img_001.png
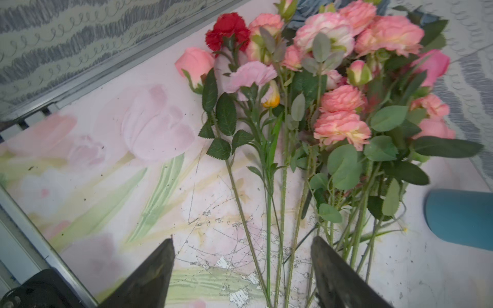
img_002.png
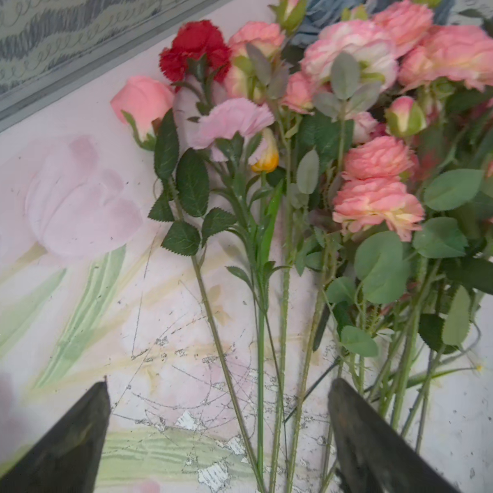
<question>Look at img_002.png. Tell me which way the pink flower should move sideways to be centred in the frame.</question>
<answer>left</answer>
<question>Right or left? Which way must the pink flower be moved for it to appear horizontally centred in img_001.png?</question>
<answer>left</answer>
